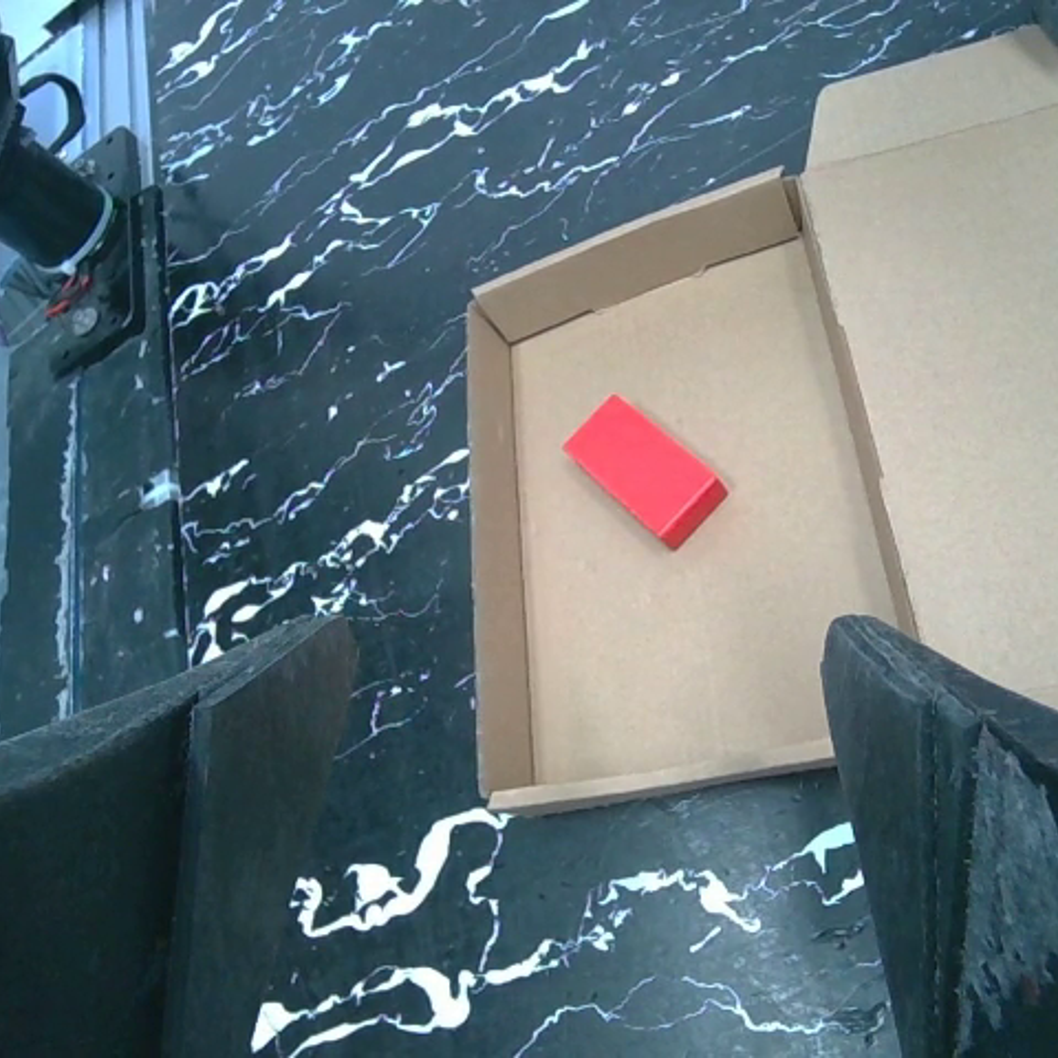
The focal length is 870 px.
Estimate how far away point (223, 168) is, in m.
0.528
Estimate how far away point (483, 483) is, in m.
0.317
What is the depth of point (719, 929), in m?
0.255
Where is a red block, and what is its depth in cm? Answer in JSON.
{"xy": [653, 474], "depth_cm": 30.1}
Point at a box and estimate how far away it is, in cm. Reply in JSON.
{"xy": [995, 364], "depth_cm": 25.4}
